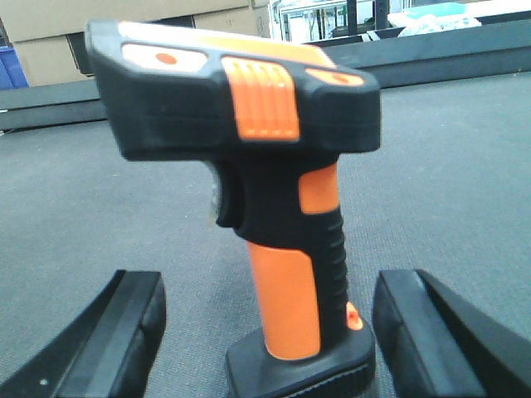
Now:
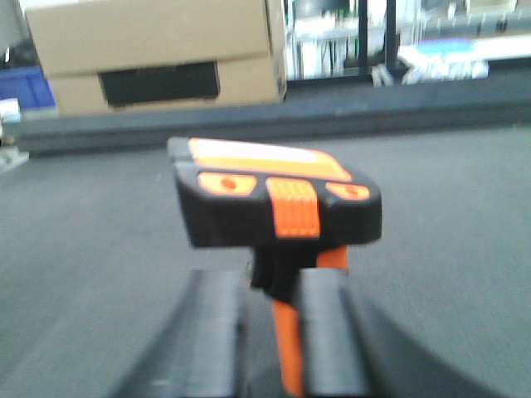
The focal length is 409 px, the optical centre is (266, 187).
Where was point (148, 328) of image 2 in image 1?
hidden
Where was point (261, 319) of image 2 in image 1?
[245, 281]
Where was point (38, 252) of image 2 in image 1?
[0, 225]
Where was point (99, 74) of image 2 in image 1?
[67, 35]
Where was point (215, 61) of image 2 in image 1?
[192, 15]
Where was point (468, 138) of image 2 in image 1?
[467, 89]
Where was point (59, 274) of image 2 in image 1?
[21, 246]
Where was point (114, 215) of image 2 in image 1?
[85, 183]
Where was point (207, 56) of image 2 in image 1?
[184, 10]
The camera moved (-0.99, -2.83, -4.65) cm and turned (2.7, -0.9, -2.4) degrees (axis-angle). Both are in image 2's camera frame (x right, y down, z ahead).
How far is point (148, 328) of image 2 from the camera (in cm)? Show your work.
In image 1: hidden, so can't triangulate
Depth ≈ 35.4 cm
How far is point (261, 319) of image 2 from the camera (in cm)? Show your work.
In image 1: (245, 281)
Lens distortion: small
With the camera's turn undone = (245, 281) rotated by (-2.7, 0.9, 2.4) degrees = (247, 301)
Shift in y = 301 − 319 = -18 px
Pixels from centre = 301 − 187 = 114 px
Depth = (focal length × move down − pixels from centre × move ahead) / shift = (409 × (-2.83) − 114 × (-4.65)) / (-18) = (-1157.47 − (-530.1)) / (-18) = -627.37 / (-18) = 34.9 cm
